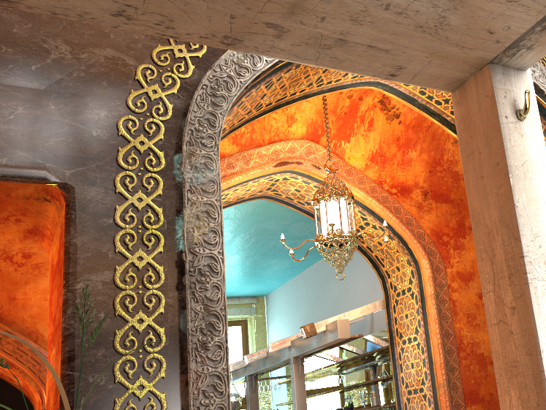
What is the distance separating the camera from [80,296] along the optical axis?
360cm

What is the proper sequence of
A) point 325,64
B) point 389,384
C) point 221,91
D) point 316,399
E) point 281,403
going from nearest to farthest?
point 325,64 → point 221,91 → point 389,384 → point 316,399 → point 281,403

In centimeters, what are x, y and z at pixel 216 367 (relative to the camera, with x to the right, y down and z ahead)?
(-28, 88, 357)

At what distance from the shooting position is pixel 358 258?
36.8 ft

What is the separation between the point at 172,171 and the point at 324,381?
9.03 meters

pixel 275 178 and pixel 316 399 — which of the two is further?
pixel 316 399

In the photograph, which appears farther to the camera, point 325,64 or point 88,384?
point 88,384

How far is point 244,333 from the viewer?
15341mm

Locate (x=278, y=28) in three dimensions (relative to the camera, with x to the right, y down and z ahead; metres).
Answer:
(0.01, -0.54, 2.01)

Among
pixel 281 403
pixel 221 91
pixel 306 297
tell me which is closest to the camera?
pixel 221 91

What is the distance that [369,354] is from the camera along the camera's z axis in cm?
999

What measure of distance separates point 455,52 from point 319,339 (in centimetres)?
722

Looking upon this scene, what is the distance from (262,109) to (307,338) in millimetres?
4837

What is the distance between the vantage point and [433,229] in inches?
332

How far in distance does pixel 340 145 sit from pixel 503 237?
617 cm

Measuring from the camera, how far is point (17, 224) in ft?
14.2

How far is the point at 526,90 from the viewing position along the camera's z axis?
2141 millimetres

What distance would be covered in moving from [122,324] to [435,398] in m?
5.31

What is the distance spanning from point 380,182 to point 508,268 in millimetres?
6425

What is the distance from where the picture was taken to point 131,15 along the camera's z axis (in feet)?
6.42

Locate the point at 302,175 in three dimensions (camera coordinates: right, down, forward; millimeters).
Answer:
(366, -373, 8194)

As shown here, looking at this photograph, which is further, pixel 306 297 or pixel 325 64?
pixel 306 297

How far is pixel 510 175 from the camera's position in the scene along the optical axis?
2062 millimetres
